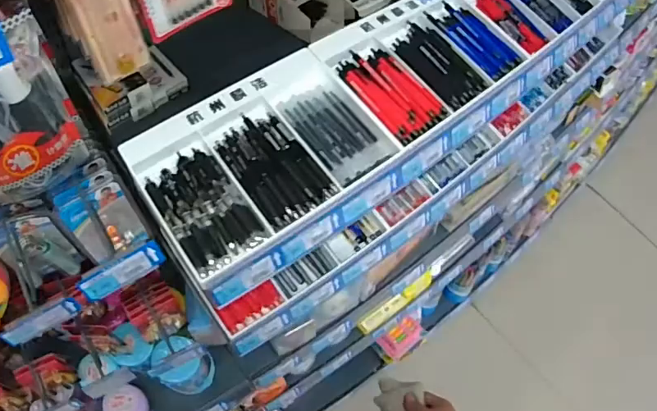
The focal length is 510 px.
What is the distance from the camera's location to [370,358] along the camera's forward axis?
4.741 ft

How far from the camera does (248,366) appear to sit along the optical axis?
942 mm

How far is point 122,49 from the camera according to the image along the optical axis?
45.0 centimetres

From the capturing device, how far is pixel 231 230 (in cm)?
58.4

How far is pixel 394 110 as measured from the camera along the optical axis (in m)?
0.66

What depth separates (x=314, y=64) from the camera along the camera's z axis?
681 mm

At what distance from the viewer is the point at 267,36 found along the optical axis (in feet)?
2.80

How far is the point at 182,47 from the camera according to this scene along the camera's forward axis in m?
0.78

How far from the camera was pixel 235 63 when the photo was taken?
0.80 meters

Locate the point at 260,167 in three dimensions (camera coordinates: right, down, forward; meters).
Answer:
(-0.082, -0.045, 0.603)
